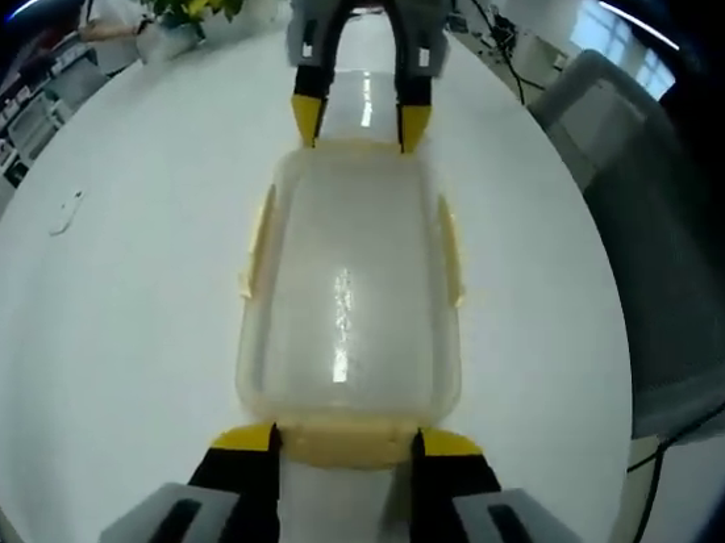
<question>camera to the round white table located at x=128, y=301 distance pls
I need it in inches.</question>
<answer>approximately 5.7 inches</answer>
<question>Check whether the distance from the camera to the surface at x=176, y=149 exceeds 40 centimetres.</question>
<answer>nope</answer>
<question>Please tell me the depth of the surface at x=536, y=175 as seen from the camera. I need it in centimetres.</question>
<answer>approximately 22.3 centimetres</answer>
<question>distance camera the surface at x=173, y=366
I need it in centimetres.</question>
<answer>approximately 12.9 centimetres</answer>
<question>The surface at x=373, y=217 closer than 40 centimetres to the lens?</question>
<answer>yep</answer>
